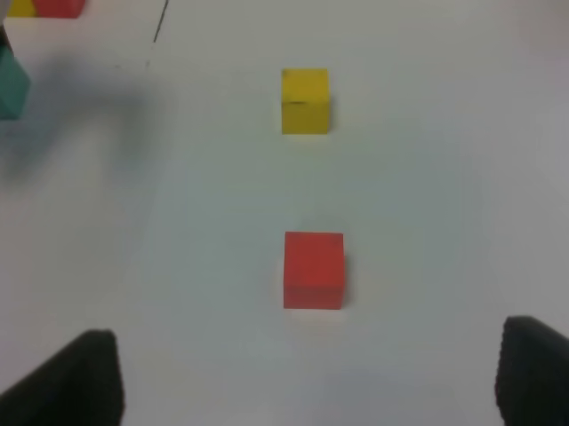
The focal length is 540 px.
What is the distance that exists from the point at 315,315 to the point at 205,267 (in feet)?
0.289

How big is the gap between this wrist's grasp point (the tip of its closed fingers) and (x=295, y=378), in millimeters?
244

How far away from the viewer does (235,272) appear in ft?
1.305

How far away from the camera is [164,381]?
0.350 m

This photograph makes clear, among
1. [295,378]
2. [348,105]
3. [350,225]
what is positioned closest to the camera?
[295,378]

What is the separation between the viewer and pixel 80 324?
372 millimetres

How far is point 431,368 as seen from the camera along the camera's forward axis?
1.171 feet

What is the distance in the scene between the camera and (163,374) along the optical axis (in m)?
0.353

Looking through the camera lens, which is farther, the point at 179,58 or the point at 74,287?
the point at 179,58

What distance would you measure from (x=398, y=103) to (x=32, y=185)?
32.5 cm

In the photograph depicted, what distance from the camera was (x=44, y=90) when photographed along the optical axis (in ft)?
1.667

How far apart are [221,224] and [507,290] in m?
0.216

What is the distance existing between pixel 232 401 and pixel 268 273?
0.309 feet

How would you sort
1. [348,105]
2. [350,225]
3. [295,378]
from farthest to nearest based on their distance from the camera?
1. [348,105]
2. [350,225]
3. [295,378]

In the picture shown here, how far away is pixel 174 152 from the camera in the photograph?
0.465m

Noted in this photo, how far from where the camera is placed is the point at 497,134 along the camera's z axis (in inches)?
18.94

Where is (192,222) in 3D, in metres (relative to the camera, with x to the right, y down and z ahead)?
(-0.073, 0.007, 0.423)

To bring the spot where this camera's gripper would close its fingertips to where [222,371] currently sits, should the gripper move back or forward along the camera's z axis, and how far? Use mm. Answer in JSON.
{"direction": "forward", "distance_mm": 234}

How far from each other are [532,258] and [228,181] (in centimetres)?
24.2

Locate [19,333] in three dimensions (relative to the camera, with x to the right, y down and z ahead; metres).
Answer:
(-0.180, 0.081, 0.368)

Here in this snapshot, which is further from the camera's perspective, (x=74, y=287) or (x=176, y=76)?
(x=176, y=76)

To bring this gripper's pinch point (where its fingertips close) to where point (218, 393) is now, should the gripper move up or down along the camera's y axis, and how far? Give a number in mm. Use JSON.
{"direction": "down", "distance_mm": 85}

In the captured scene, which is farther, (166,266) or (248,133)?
(248,133)

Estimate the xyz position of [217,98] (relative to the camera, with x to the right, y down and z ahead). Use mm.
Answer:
(-64, -107, 504)

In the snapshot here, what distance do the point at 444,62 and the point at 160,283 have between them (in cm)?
34.9

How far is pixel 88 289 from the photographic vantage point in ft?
1.273

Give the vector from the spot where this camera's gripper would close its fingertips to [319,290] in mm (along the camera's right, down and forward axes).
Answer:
(19, 21, 238)
